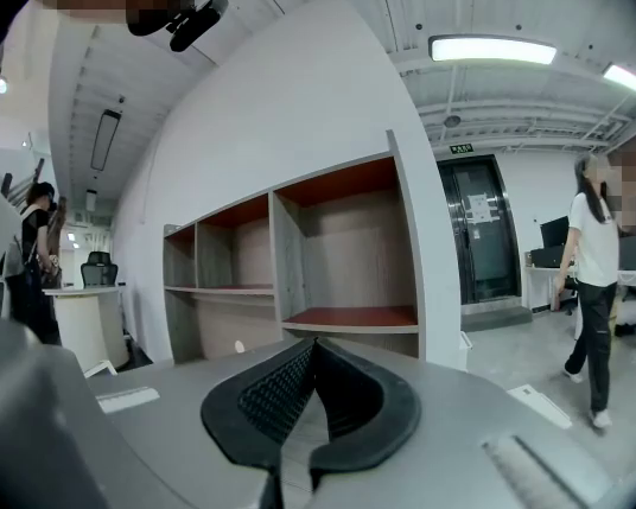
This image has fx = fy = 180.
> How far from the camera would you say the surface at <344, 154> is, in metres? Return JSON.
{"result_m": 0.424}
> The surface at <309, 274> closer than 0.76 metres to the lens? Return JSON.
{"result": true}
